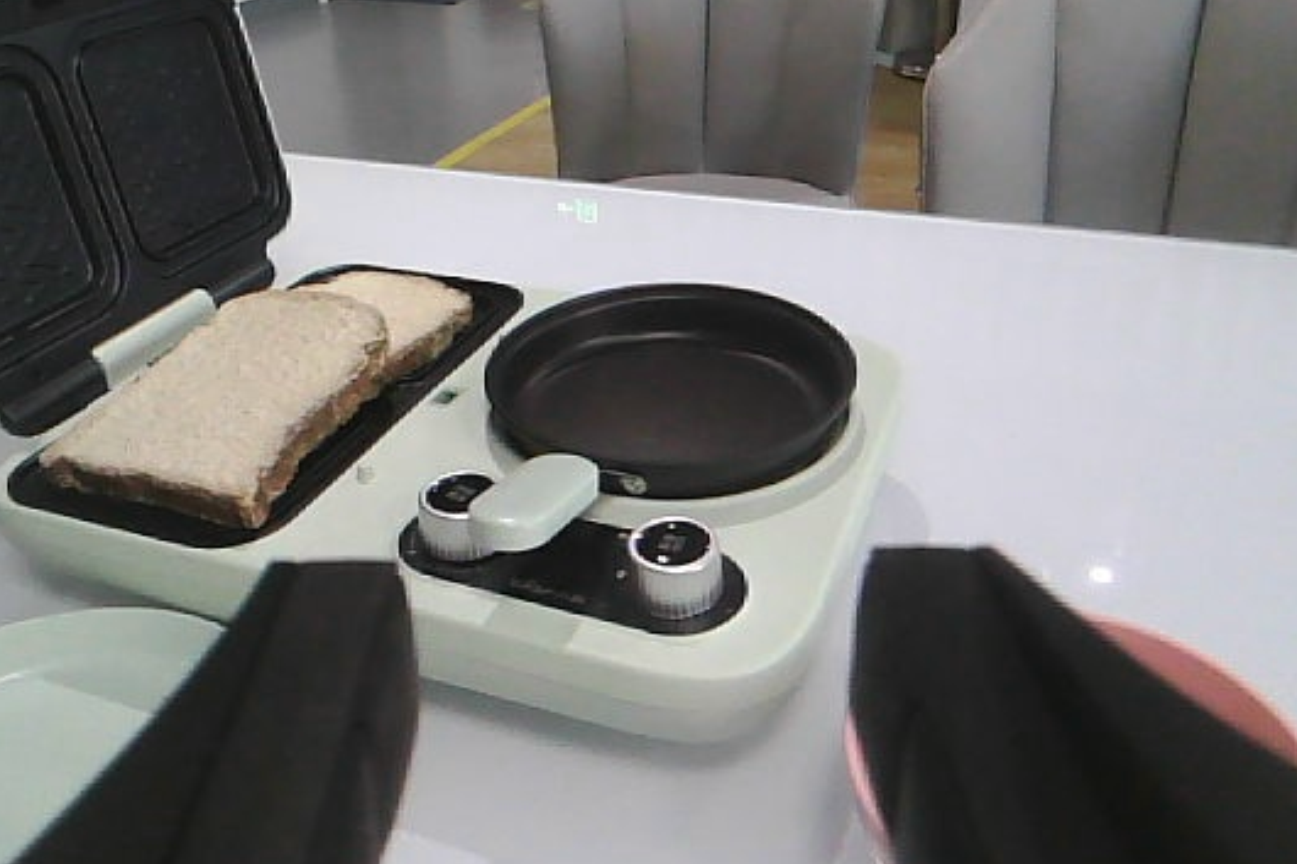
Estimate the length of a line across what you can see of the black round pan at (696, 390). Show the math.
Real span ≈ 15.7 cm
Edges: (488, 391), (852, 391)
Span in the image = 852 − 488 = 364 px
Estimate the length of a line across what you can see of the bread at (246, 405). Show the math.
Real span ≈ 13.3 cm
Edges: (137, 500), (363, 305)
Span in the image = √((363 − 137)² + (500 − 305)²) = 298 px
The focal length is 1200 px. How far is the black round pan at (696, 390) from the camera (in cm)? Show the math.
Depth = focal length × real span / span in the image = 1200 × 15.7 / 364 = 51.8 cm
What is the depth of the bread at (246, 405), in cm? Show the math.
Depth = focal length × real span / span in the image = 1200 × 13.3 / 298 = 53.6 cm
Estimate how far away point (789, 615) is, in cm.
41.0
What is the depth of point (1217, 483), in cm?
57.3
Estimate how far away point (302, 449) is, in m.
0.496
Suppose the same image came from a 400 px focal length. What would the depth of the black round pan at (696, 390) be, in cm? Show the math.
Depth = focal length × real span / span in the image = 400 × 15.7 / 364 = 17.3 cm
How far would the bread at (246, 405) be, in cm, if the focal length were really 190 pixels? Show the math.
Depth = focal length × real span / span in the image = 190 × 13.3 / 298 = 8.5 cm
